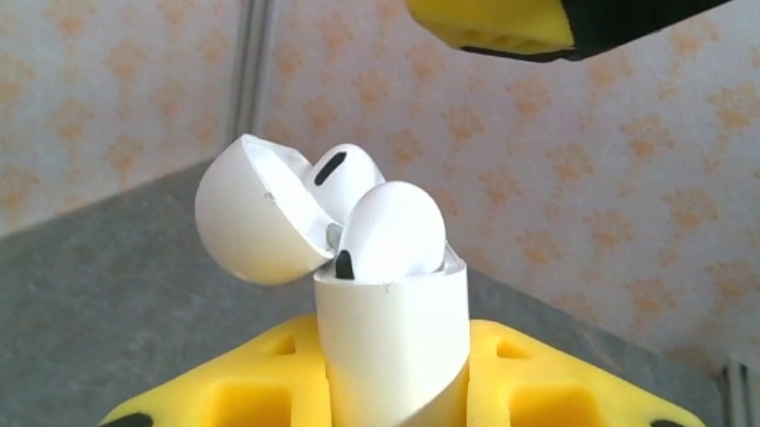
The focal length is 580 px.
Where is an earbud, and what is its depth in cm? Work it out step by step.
Pixel: (393, 228)
Opposite edges: (344, 232), (445, 232)
Span in pixels = 445 − 344 = 101 px
True span ≈ 1.4 cm
Depth = focal length × true span / span in pixels = 580 × 1.4 / 101 = 8.0 cm
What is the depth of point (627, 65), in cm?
64.2
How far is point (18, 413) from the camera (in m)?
0.42
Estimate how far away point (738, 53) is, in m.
0.59
